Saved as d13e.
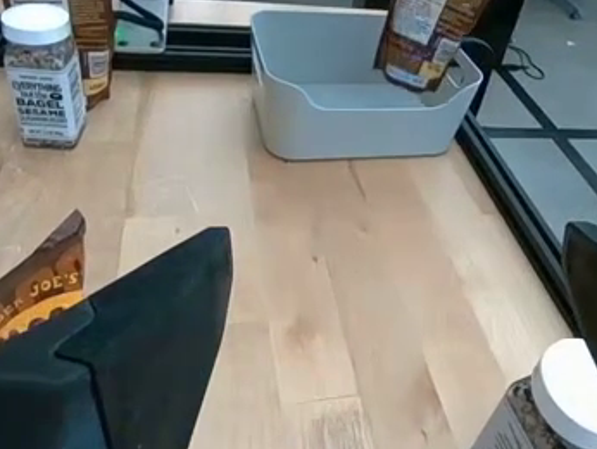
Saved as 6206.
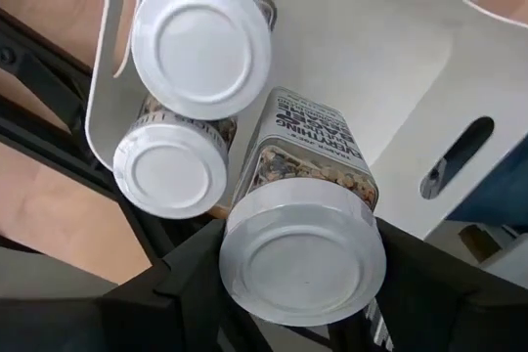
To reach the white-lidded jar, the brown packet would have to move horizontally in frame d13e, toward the left.
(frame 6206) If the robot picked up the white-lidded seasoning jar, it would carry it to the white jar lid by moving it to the left in the frame.
